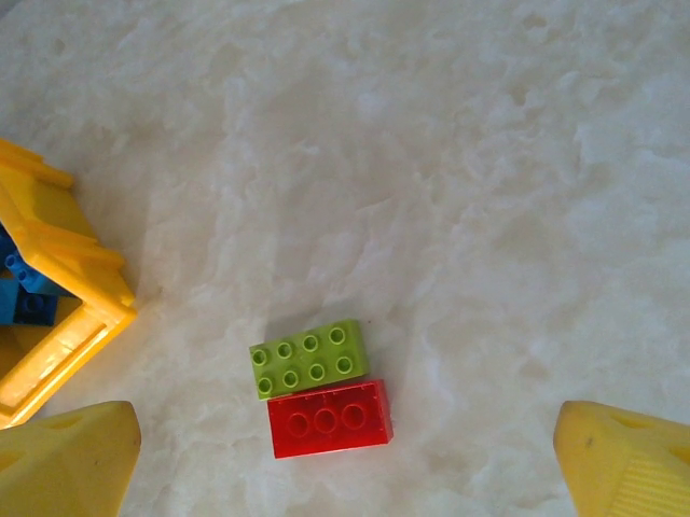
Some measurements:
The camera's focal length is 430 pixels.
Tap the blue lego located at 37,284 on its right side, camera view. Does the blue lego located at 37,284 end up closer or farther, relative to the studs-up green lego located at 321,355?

farther

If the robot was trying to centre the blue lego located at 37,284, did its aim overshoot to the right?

yes

